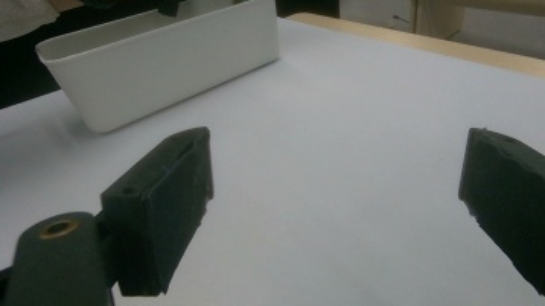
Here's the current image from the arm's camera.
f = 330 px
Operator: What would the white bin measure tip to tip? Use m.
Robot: 0.257 meters
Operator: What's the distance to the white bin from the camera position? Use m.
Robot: 0.378 meters
